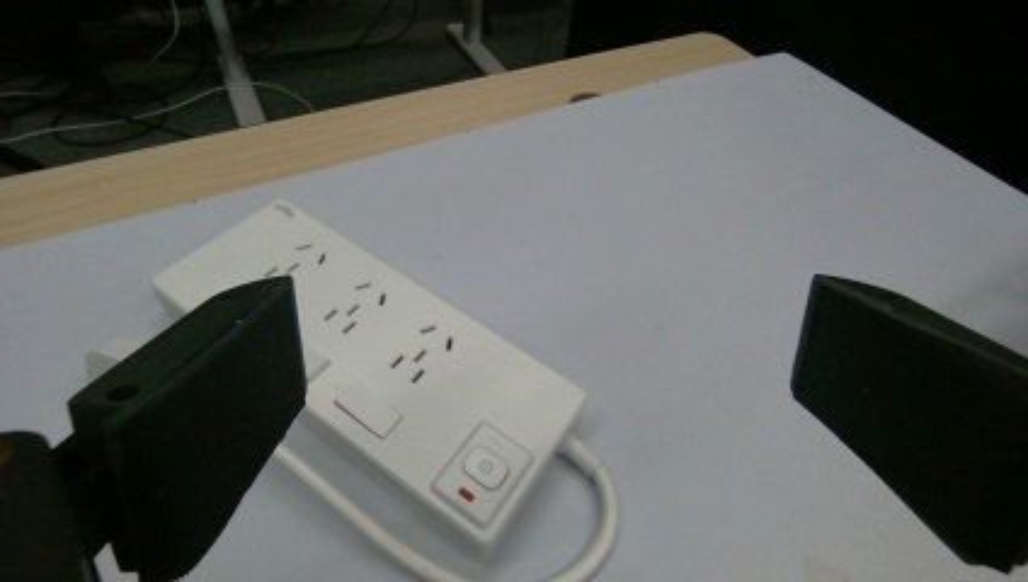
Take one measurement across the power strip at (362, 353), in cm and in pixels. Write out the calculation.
True size ≈ 8.7 cm
Edge pixels: (315, 427), (410, 281)
Apparent size = √((410 − 315)² + (427 − 281)²) = 174 px
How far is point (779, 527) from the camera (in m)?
0.25
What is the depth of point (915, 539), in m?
0.25
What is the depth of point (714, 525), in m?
0.24
